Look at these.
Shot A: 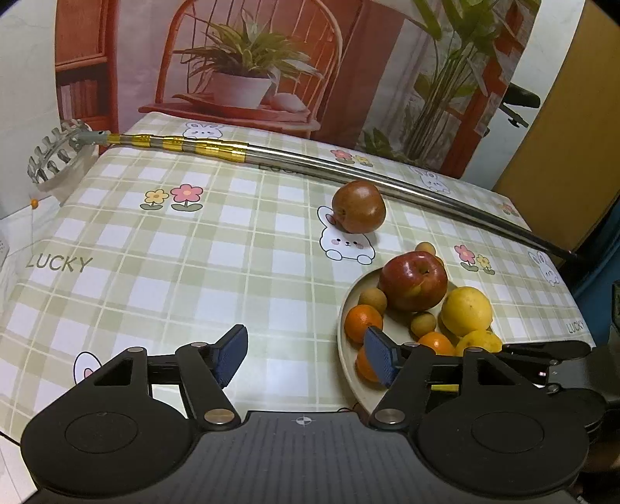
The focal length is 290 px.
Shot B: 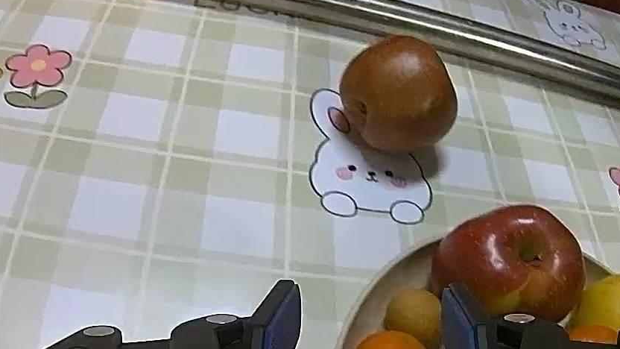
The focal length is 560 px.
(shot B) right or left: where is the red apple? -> Right
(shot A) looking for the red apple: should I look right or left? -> Right
